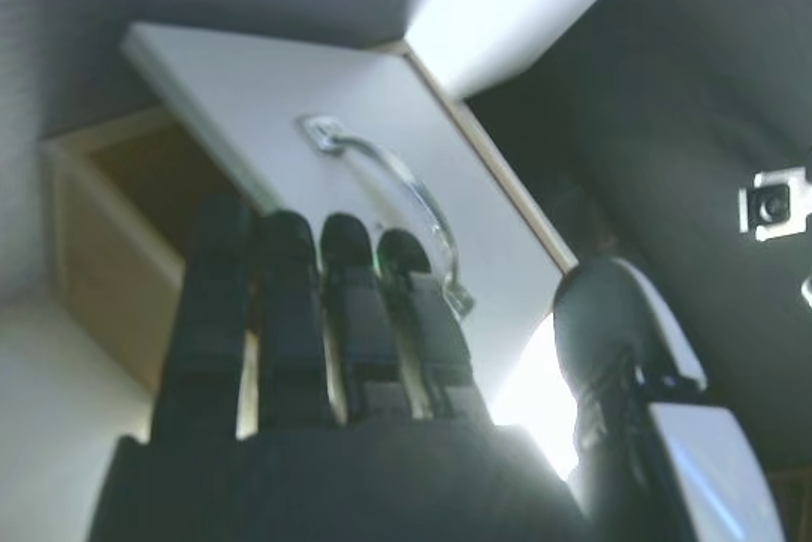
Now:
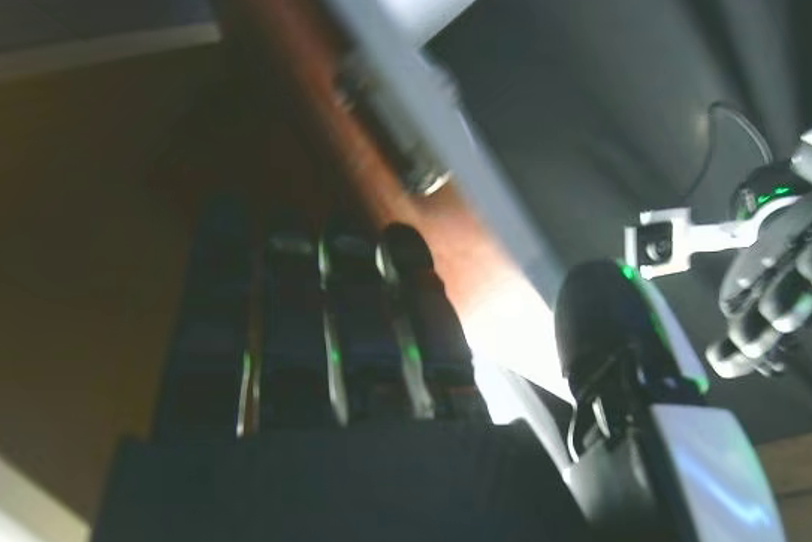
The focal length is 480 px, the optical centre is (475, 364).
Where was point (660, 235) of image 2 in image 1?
[770, 196]
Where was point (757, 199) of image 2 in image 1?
out of view
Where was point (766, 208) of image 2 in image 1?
out of view
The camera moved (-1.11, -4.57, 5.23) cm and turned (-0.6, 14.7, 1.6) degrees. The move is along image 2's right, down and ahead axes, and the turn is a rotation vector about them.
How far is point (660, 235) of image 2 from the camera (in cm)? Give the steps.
Match in image 1: (770, 196)
Lens distortion: too large to triangulate
Depth ≈ 39.0 cm
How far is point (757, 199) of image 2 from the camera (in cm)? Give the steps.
Match in image 1: out of view, so can't triangulate
Depth ≈ 38.8 cm
